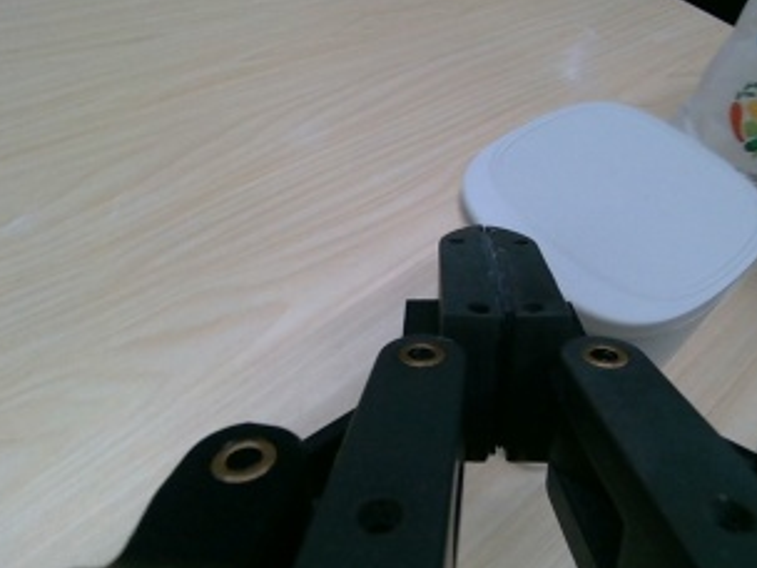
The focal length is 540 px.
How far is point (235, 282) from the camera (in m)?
0.25
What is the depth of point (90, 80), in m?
0.33
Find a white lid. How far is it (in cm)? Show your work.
Location: (648, 220)
Edges: (526, 126), (717, 294)
Span in pixels = sqrt((717 - 526)^2 + (294 - 126)^2) = 254 px
Physical span: about 7.2 cm
Depth = focal length * physical span / span in pixels = 540 * 7.2 / 254 = 15.3 cm
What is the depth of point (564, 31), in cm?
45.6
